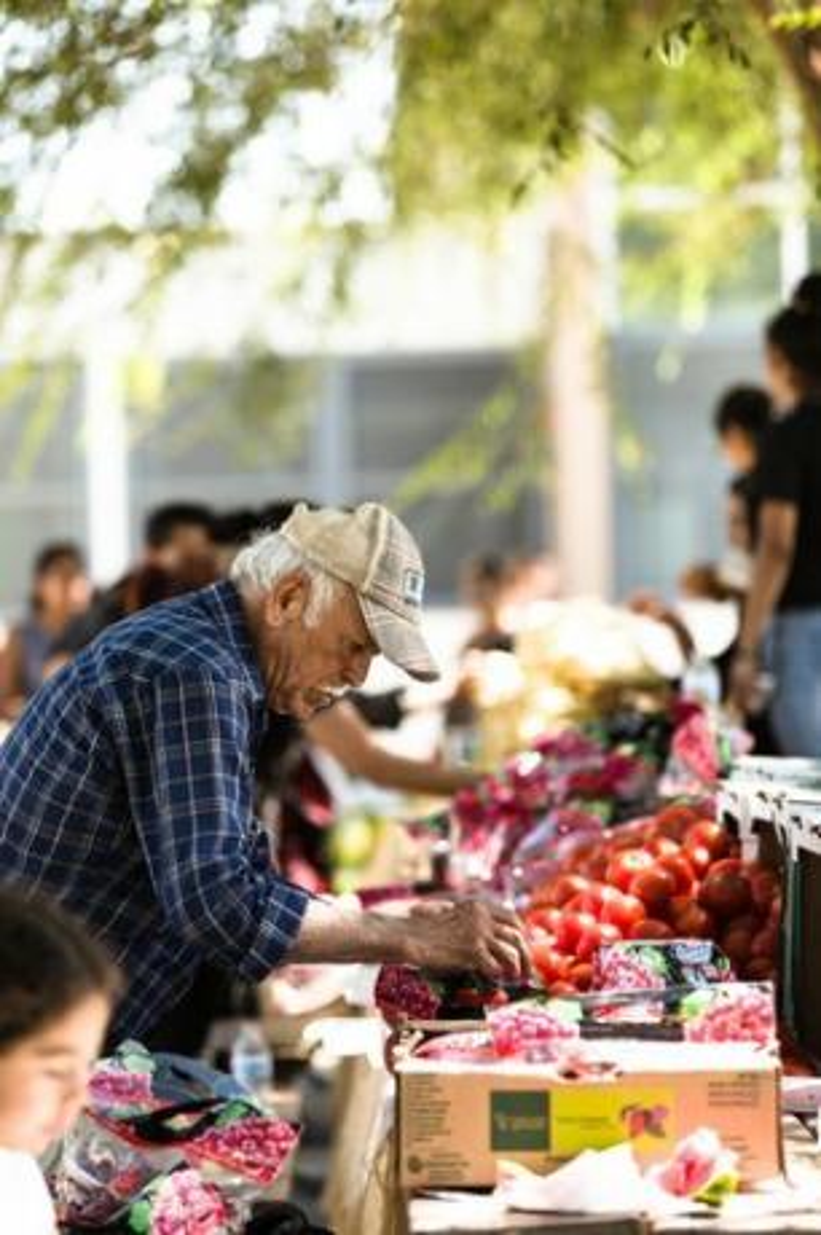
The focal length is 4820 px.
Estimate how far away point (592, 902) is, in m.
8.516
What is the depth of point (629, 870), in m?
8.821
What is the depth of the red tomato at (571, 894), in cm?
882.1
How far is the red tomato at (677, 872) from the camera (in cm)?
875.7
